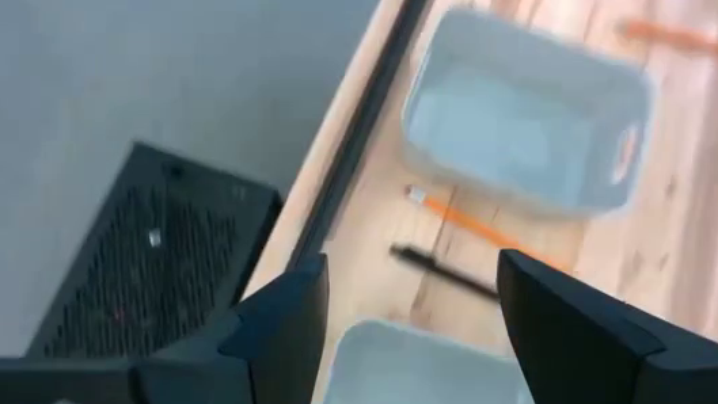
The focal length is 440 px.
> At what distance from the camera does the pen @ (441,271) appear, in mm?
400mm
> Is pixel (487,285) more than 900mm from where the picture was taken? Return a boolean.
False
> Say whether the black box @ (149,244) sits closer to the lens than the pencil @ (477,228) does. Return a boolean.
False
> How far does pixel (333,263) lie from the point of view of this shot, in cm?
40.0cm
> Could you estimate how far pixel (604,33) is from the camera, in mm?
475mm
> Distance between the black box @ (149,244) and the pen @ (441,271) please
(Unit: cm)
46.9cm
